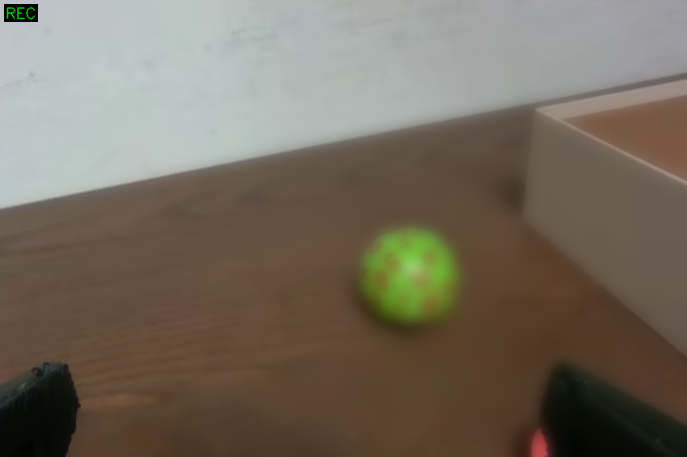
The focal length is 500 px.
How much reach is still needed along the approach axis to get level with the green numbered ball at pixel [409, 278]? 7.5 in.
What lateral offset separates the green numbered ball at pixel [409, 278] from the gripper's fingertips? Right 2.7 in.
